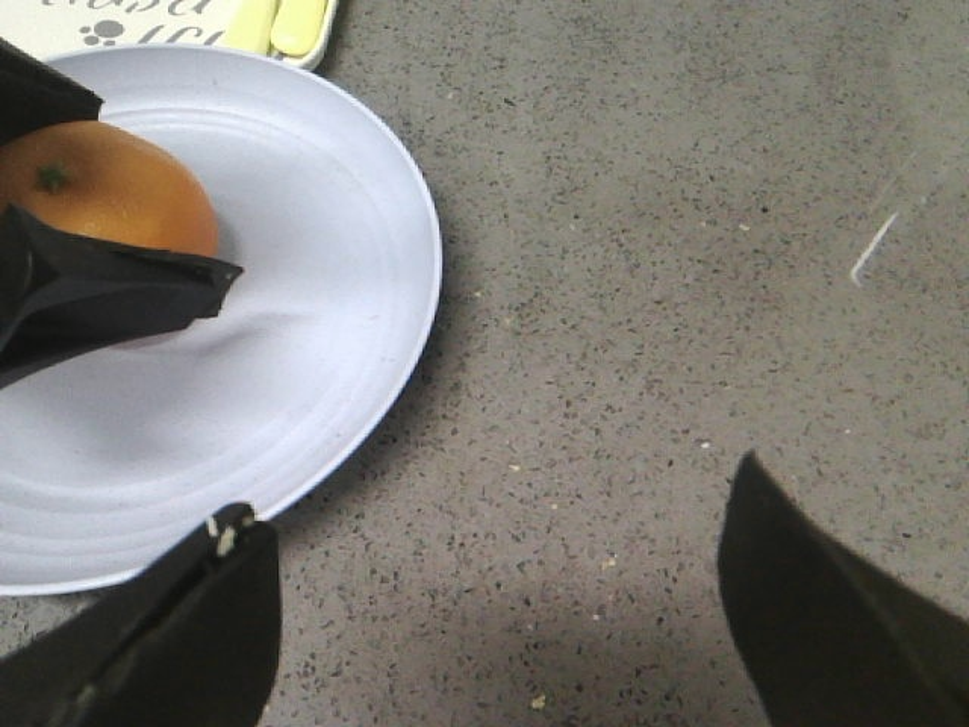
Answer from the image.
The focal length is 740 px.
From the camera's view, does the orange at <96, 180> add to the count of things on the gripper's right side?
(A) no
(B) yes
(A)
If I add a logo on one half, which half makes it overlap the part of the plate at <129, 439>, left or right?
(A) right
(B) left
(B)
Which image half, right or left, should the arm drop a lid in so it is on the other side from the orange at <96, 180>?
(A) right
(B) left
(A)
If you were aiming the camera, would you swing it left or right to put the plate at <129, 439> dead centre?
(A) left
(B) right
(A)
